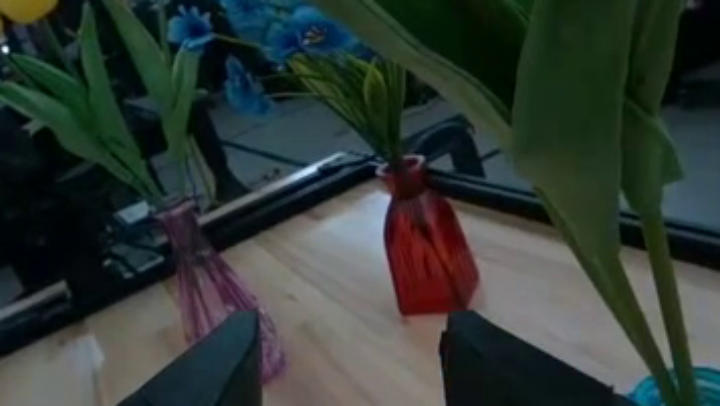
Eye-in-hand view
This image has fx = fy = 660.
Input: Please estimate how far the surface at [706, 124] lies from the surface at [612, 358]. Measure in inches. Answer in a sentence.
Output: The distance of the surface at [706, 124] from the surface at [612, 358] is about 109.0 inches.
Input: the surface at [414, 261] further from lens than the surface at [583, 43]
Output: yep
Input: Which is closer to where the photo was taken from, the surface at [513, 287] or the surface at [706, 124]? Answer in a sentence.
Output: Of the surface at [513, 287] and the surface at [706, 124], the shallower in depth is the surface at [513, 287].
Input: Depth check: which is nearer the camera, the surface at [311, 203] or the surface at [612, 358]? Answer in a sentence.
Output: Weighing the surface at [311, 203] against the surface at [612, 358] for camera distance, the nearer is the surface at [612, 358].
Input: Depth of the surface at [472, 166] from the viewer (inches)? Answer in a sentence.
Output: From the viewpoint of this photo, the surface at [472, 166] is 30.9 inches away.
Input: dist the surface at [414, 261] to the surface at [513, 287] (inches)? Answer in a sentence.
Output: The 3D distance between the surface at [414, 261] and the surface at [513, 287] comes to 3.0 inches.
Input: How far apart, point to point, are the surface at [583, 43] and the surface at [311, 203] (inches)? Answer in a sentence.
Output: From the surface at [583, 43] to the surface at [311, 203] it is 28.6 inches.
